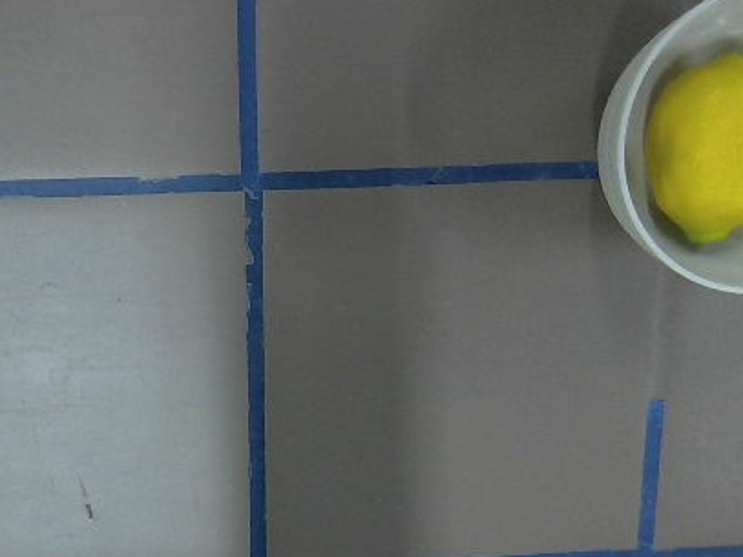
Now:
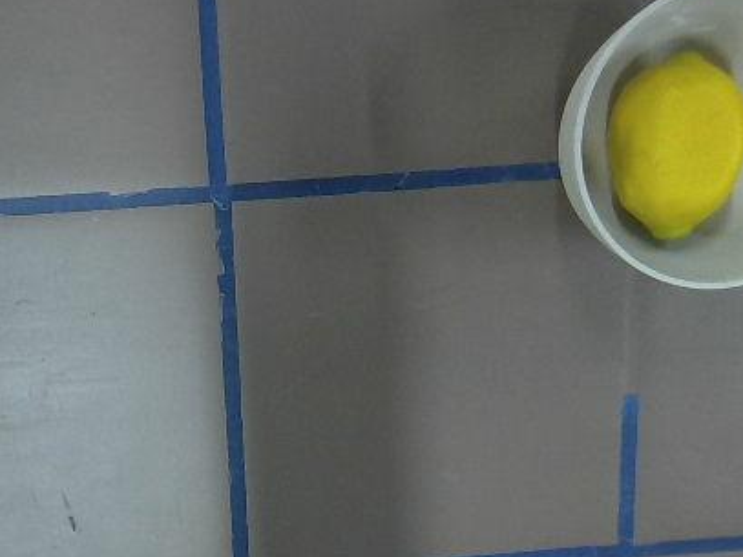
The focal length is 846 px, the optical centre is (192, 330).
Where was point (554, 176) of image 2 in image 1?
[589, 175]
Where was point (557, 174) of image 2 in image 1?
[594, 173]
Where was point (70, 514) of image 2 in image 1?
[87, 501]
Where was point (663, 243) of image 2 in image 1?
[697, 246]
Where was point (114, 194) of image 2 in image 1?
[144, 179]
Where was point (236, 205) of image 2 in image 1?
[267, 194]
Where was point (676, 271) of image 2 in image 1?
[709, 274]
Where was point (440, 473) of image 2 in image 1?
[462, 473]
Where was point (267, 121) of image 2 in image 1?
[302, 110]
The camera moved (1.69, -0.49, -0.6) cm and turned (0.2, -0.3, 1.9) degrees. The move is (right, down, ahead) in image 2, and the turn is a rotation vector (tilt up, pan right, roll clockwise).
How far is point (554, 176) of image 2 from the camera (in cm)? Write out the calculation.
Match in image 1: (589, 175)
Lens distortion: small
With the camera's turn undone = (589, 175) rotated by (-0.2, 0.3, -1.9) degrees = (589, 165)
Parallax in x = 589 - 554 = 35 px
Pixels from centre = 589 - 192 = 397 px
Depth = (focal length · move right - pixels from centre · move ahead) / parallax = (846 · 1.69 - 397 · (-0.6)) / 35 = (1429.74 - (-238.2)) / 35 = 1667.94 / 35 = 47.7 cm
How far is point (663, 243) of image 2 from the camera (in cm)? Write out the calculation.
Match in image 1: (697, 246)
Lens distortion: small
With the camera's turn undone = (697, 246) rotated by (-0.2, 0.3, -1.9) degrees = (700, 232)
Parallax in x = 700 - 663 = 37 px
Pixels from centre = 700 - 192 = 508 px
Depth = (focal length · move right - pixels from centre · move ahead) / parallax = (846 · 1.69 - 508 · (-0.6)) / 37 = (1429.74 - (-304.8)) / 37 = 1734.54 / 37 = 46.9 cm
